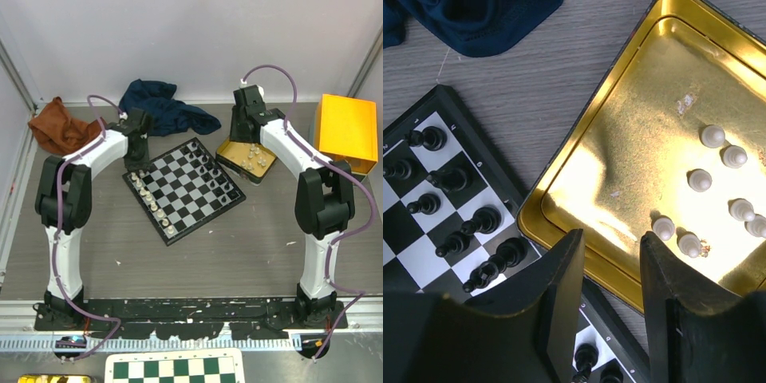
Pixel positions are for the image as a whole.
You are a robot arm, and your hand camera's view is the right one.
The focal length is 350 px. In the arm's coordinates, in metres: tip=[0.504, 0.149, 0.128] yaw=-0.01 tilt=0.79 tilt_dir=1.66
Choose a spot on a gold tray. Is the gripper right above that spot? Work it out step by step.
Gold tray: at (641, 144)
Spot straight below the gripper: (625, 207)
Gap right in the image ≈ 0.012 m
Gap up in the image ≈ 0.046 m
Image right, in the arm's axes = (cos(yaw), sin(yaw)) = (cos(-0.01), sin(-0.01)) = (1.000, -0.010)
Image up, in the arm's axes = (-sin(yaw), cos(yaw)) = (0.010, 1.000)
Move = gap right × image right + gap up × image up = 0.012 × (1.000, -0.010) + 0.046 × (0.010, 1.000) = (0.012, 0.046) m
Goal = tip + move = (0.504, 0.149) + (0.012, 0.046) = (0.516, 0.195) m
Length of the move = √(0.012² + 0.046²) = 0.048 m
Lined up (within 0.02 m)? 0.048 ≥ 0.02, so no
